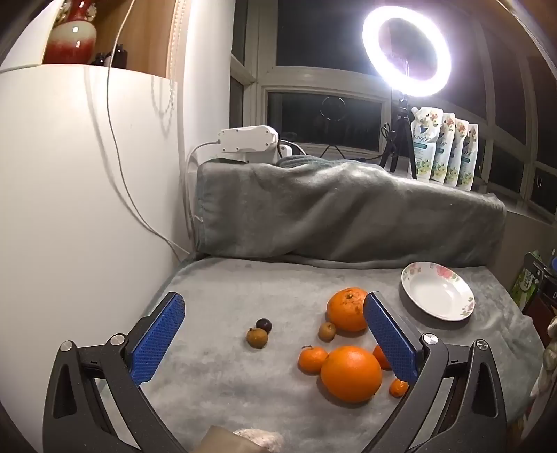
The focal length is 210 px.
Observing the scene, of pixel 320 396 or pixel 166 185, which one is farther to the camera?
pixel 166 185

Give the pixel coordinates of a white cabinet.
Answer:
(70, 209)

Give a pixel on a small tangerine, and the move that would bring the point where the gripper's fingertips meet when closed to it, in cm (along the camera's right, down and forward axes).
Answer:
(312,358), offset (4.6, 11.9, 9.3)

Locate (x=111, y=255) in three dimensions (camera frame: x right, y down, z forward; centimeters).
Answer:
(-22.9, 3.4, 23.5)

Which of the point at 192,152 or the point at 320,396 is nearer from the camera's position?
the point at 320,396

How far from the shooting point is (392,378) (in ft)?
0.663

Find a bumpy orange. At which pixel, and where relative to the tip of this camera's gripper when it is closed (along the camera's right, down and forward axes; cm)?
(346, 309), offset (10.1, 7.4, 14.4)

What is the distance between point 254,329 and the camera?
10.86 inches

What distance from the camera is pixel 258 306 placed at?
0.339 meters

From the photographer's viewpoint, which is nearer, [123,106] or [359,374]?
[359,374]

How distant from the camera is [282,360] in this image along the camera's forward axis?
247 millimetres

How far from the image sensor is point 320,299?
0.355 metres

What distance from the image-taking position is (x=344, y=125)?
3.385 ft

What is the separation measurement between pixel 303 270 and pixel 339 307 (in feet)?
0.502

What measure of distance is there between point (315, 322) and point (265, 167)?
0.285 m

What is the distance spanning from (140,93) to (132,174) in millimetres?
135

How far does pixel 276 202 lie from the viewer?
1.328 feet

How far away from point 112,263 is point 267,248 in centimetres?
29.2

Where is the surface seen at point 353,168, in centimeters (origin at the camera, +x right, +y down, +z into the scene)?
(15.6, -12.6, 39.1)

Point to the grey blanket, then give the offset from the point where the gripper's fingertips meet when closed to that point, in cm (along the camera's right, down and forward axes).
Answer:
(226,377), offset (-6.0, 14.6, 8.7)

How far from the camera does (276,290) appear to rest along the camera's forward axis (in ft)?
1.226

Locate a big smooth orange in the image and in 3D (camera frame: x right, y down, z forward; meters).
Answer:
(350, 374), at (0.078, 0.147, 0.174)

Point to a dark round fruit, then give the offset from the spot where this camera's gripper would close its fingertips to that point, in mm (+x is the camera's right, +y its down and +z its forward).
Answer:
[264, 324], offset (-14, 100, 160)
